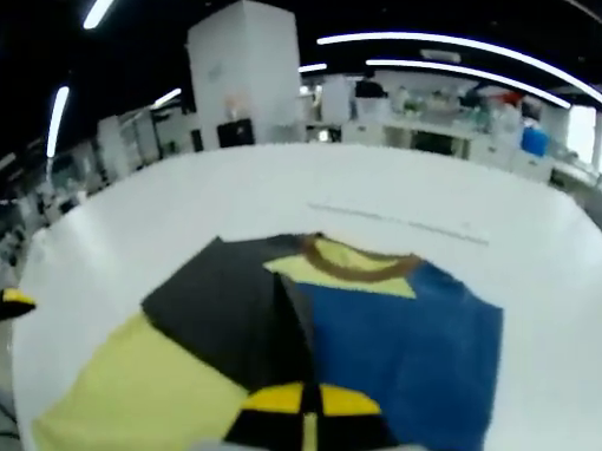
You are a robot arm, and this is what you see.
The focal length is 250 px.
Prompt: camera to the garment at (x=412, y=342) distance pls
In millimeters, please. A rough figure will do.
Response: 162

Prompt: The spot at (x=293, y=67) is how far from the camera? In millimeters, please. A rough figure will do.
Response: 2808

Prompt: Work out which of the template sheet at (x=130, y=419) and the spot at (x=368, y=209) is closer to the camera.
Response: template sheet at (x=130, y=419)

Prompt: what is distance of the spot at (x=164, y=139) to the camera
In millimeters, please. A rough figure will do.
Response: 5040

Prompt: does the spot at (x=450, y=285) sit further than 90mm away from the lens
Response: yes

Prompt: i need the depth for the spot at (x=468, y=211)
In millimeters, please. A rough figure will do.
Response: 370

